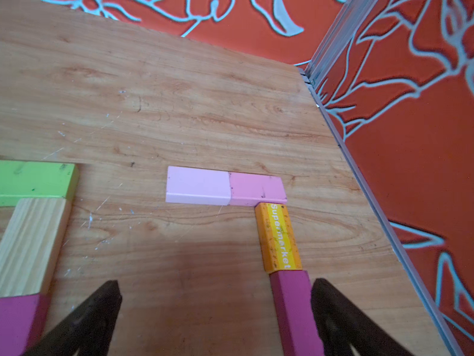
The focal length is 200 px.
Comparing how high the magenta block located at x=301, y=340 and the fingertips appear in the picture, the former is lower.
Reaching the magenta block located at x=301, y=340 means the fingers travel 6 cm to the right, 7 cm down and 2 cm forward.
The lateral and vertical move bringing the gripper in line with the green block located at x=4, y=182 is 16 cm to the left and 2 cm up.
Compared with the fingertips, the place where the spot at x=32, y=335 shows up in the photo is lower.
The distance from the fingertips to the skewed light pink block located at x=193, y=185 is 10 cm.
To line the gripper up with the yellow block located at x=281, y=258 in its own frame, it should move 5 cm to the right and 4 cm down.
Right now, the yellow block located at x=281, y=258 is 9 cm from the gripper tips.
